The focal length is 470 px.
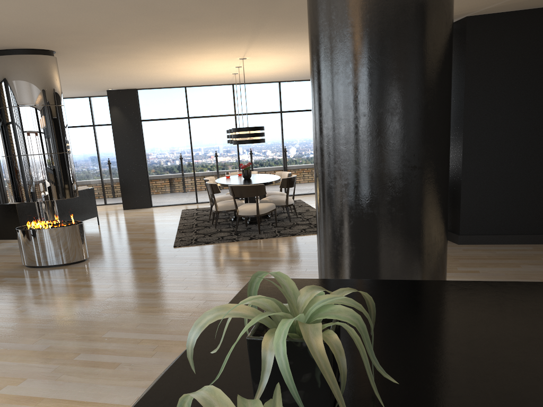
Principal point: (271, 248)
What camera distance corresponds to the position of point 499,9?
521 cm

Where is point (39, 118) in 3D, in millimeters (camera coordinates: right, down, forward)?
(-2896, -1616, 5844)

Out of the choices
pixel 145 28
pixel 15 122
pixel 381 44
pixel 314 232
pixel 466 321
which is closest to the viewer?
pixel 466 321

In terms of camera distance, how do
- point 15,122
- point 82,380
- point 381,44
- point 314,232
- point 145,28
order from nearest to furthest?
point 381,44
point 82,380
point 145,28
point 15,122
point 314,232

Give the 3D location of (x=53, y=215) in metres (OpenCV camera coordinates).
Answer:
(-2.94, -0.44, 6.31)

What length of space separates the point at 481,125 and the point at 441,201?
365cm

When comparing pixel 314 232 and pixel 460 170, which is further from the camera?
pixel 314 232

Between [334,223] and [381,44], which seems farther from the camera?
[334,223]

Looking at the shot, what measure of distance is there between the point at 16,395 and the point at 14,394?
0.09ft

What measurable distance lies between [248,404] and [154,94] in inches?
442

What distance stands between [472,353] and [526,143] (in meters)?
5.50

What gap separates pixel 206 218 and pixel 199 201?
2433mm

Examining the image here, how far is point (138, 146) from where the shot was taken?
1089 cm

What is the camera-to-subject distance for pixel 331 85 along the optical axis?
233 cm

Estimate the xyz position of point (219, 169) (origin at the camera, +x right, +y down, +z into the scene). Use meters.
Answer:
(-1.27, -1.91, 11.37)

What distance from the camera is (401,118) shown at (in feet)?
7.72

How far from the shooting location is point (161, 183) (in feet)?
37.0

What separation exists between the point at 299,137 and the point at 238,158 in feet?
5.18

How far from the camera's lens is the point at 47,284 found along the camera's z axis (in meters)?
5.50

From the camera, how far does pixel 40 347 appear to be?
12.4ft

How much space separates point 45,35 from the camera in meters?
5.03

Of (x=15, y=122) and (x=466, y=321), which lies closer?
(x=466, y=321)

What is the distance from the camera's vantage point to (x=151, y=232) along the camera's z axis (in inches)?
325
